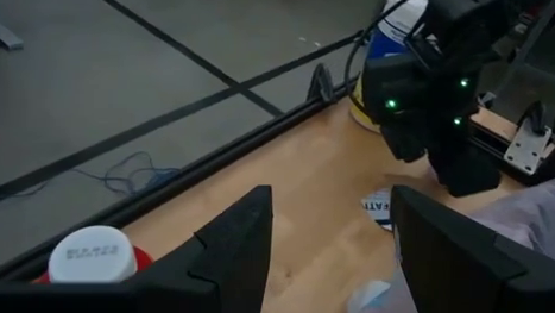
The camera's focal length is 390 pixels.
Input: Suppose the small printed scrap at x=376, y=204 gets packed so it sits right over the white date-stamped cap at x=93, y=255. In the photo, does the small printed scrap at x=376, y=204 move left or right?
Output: left
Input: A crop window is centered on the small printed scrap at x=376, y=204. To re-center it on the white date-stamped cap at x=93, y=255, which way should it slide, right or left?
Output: left
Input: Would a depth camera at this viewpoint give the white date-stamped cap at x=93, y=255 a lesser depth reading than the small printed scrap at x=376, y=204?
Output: yes
